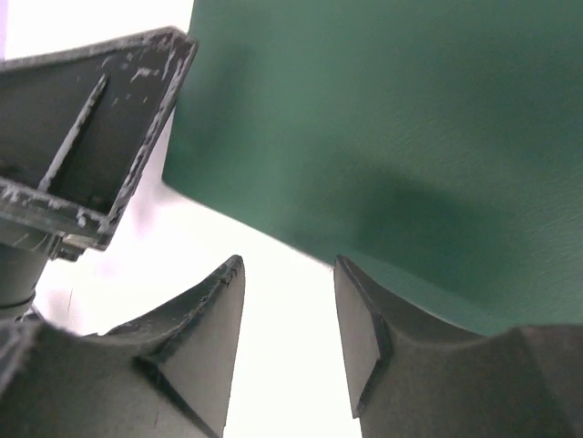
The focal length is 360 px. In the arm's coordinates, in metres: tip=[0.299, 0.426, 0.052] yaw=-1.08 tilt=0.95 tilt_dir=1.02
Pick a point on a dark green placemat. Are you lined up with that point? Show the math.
Dark green placemat: at (402, 136)
Spot straight below the gripper: (323, 253)
Offset right in the image ≈ 0.037 m
Offset up in the image ≈ 0.053 m
Image right, in the arm's axes = (cos(yaw), sin(yaw)) = (cos(-1.08), sin(-1.08)) = (0.471, -0.882)
Image up, in the arm's axes = (-sin(yaw), cos(yaw)) = (0.882, 0.471)
Move = offset right · image right + offset up · image up = 0.037 · (0.471, -0.882) + 0.053 · (0.882, 0.471) = (0.064, -0.008) m
Target = tip + move = (0.299, 0.426) + (0.064, -0.008) = (0.363, 0.418) m
Length of the move = √(0.064² + (-0.008)²) = 0.064 m
Lined up (within 0.02 m)? 0.064 ≥ 0.02, so no
